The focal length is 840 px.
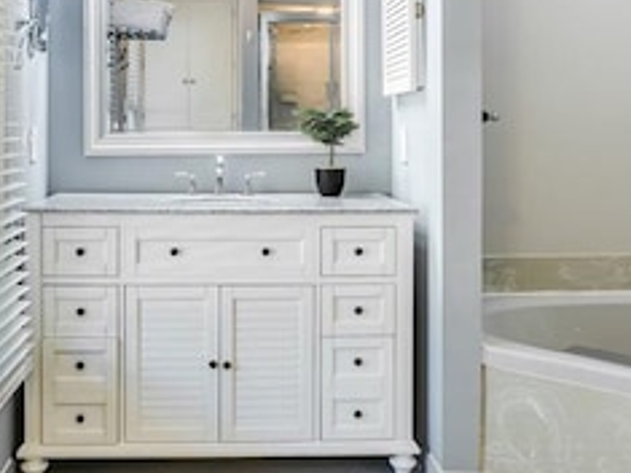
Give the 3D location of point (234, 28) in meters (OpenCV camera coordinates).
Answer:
(-0.31, -0.79, 3.08)

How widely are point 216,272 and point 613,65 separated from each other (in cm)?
170

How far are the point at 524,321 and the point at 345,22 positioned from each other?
127 cm

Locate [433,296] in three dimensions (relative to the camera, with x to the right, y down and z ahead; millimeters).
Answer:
(350, 174, 2654)

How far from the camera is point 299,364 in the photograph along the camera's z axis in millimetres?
2703

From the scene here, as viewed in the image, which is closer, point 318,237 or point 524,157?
point 318,237

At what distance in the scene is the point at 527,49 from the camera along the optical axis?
315 cm

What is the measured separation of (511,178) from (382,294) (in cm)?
82

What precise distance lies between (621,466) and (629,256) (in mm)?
1107

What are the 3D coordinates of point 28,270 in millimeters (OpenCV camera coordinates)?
(-893, 100, 2555)

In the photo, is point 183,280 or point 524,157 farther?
point 524,157

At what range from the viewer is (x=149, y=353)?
8.68 ft

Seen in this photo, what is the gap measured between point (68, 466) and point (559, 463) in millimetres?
1525

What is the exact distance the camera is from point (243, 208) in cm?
264

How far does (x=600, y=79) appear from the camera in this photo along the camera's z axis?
321 centimetres

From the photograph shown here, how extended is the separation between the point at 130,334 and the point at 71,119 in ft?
2.93

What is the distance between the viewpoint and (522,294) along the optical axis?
128 inches

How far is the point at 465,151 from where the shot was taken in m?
2.52

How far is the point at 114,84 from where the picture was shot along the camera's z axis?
303 centimetres

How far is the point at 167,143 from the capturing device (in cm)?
307
